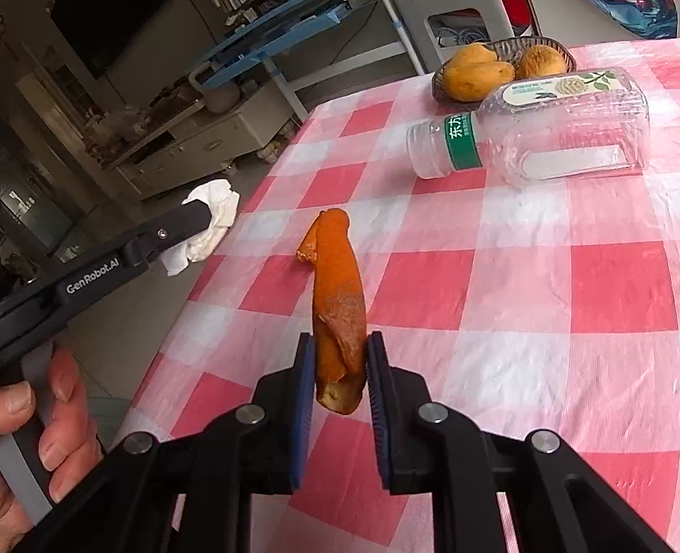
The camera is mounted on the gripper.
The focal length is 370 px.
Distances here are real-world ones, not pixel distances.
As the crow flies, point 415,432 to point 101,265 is 11.8 centimeters.
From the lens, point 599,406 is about 11.3 centimeters away.
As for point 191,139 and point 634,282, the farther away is point 191,139.
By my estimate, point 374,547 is 12.2 centimeters from the camera.
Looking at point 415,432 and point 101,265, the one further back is point 101,265.
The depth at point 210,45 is 149.7 centimeters.
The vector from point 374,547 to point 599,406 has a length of 10.9 centimeters.
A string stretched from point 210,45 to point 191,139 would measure 51.3 centimeters.
